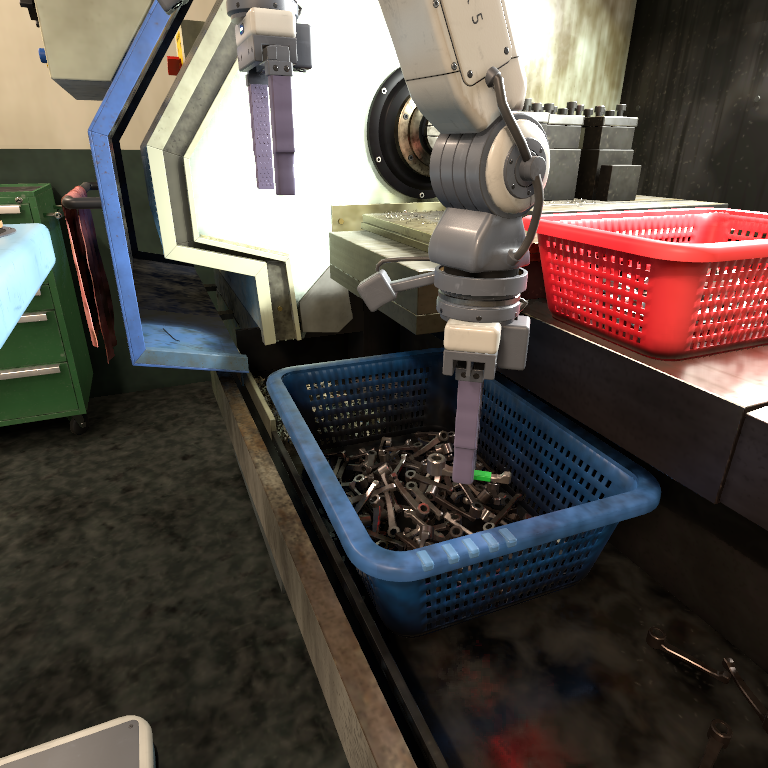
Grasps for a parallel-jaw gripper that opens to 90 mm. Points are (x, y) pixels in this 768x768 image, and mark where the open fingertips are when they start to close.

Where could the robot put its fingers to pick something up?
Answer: [[643, 630], [732, 691]]

